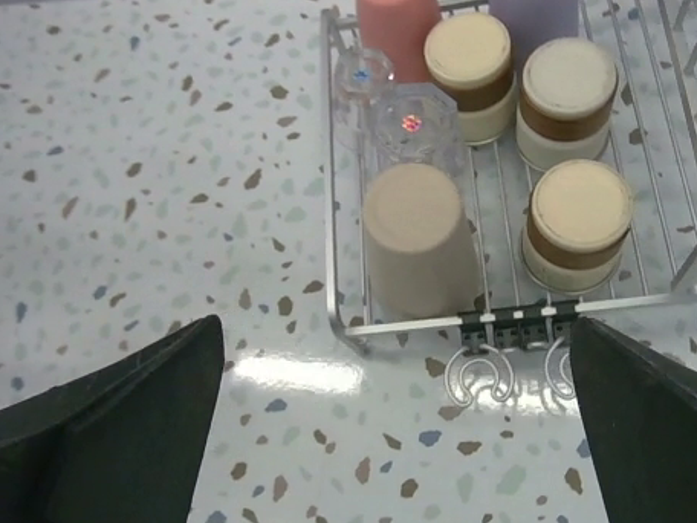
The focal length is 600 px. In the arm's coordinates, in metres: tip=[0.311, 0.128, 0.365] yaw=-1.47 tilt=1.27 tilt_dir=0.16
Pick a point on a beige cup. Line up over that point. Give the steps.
Beige cup: at (424, 269)
Going straight down, the gripper lands at: (490, 452)
Gap right in the image ≈ -0.025 m
Gap up in the image ≈ 0.097 m
Image right, in the arm's axes = (cos(yaw), sin(yaw)) = (cos(-1.47), sin(-1.47)) = (0.101, -0.995)
Image up, in the arm's axes = (-sin(yaw), cos(yaw)) = (0.995, 0.101)
Move = gap right × image right + gap up × image up = -0.025 × (0.101, -0.995) + 0.097 × (0.995, 0.101) = (0.094, 0.035) m
Goal = tip + move = (0.311, 0.128) + (0.094, 0.035) = (0.405, 0.163) m
Distance to move = √(0.094² + 0.035²) = 0.100 m
Already lined up (within 0.02 m)? 0.100 ≥ 0.02, so no
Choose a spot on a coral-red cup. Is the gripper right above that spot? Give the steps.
Coral-red cup: at (396, 5)
Going straight down, the gripper lands at: (490, 452)
Gap right in the image ≈ -0.042 m
Gap up in the image ≈ 0.305 m
Image right, in the arm's axes = (cos(yaw), sin(yaw)) = (cos(-1.47), sin(-1.47)) = (0.101, -0.995)
Image up, in the arm's axes = (-sin(yaw), cos(yaw)) = (0.995, 0.101)
Move = gap right × image right + gap up × image up = -0.042 × (0.101, -0.995) + 0.305 × (0.995, 0.101) = (0.299, 0.073) m
Goal = tip + move = (0.311, 0.128) + (0.299, 0.073) = (0.610, 0.201) m
Distance to move = √(0.299² + 0.073²) = 0.308 m
Lined up (within 0.02 m)? 0.308 ≥ 0.02, so no
